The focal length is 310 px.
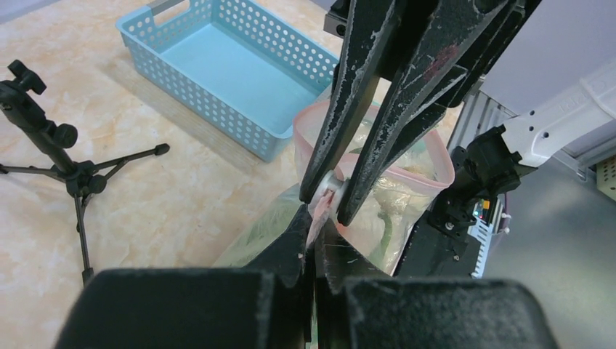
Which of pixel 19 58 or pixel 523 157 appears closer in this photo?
pixel 523 157

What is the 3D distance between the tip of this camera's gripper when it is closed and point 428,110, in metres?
0.070

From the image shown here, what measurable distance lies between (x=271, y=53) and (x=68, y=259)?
44.7 cm

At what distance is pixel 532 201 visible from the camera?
0.618 m

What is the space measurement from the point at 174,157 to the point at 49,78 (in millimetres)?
219

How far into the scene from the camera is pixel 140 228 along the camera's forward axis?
1.297ft

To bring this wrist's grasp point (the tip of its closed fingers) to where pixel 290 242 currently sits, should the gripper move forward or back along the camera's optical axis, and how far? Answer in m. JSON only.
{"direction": "back", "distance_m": 0.051}

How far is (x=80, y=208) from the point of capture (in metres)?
0.347

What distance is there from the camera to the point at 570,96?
37.6cm

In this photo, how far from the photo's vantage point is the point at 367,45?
96mm

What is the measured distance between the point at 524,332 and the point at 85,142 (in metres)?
0.522

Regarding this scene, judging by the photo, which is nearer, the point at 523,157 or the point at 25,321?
the point at 25,321

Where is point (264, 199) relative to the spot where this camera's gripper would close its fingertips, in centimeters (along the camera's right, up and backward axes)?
(-7.2, -1.7, -31.3)

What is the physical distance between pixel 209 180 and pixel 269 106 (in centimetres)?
17.3

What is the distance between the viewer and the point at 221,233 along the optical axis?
0.422 meters

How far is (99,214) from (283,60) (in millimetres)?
391

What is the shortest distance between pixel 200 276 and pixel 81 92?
0.555 meters

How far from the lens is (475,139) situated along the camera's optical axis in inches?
18.80

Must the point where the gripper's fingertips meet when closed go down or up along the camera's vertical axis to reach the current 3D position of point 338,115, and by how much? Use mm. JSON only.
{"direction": "up", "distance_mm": 38}

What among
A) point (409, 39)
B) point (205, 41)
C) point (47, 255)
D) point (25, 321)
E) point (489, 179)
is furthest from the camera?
point (205, 41)

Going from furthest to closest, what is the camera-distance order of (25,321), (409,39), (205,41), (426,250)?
(205,41) > (426,250) > (25,321) > (409,39)

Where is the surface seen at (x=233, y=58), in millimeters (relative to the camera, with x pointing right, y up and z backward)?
(-146, 212, -573)

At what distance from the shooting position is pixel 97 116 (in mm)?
449

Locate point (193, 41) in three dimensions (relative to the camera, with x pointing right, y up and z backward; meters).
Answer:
(-0.217, 0.242, -0.566)

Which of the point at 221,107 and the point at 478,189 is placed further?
the point at 478,189

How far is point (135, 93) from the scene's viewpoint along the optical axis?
48.5 cm

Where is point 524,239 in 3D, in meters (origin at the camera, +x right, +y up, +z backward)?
(0.384, -0.118, -0.565)
